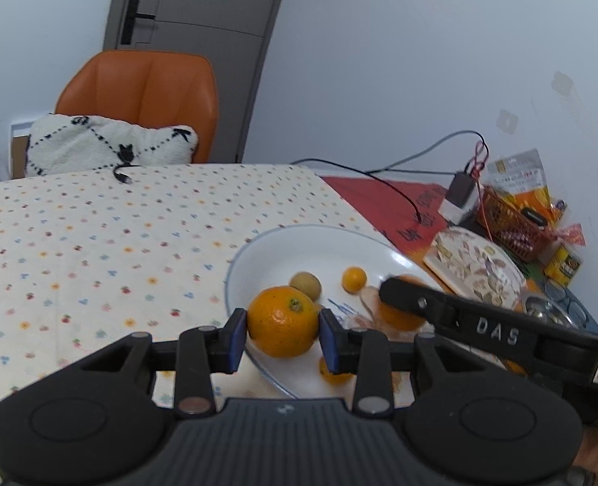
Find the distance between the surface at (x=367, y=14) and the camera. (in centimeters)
Around 91.7cm.
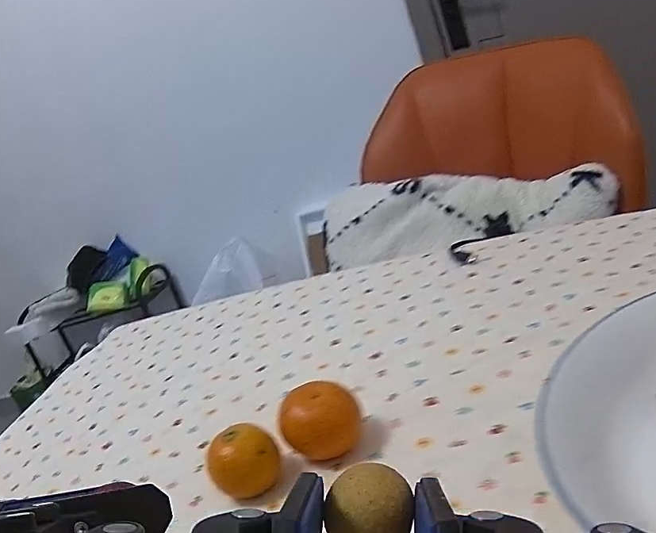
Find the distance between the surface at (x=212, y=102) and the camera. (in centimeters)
Around 181.7cm.
